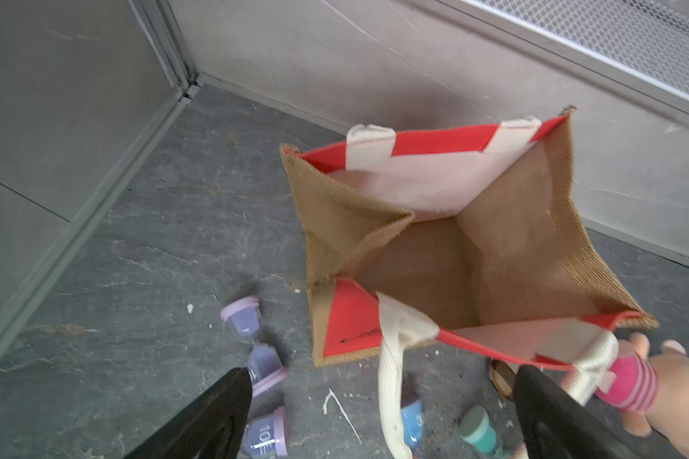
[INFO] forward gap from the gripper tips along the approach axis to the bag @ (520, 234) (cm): 19
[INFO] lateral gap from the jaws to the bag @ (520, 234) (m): right by 0.15
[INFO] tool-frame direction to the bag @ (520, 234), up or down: down
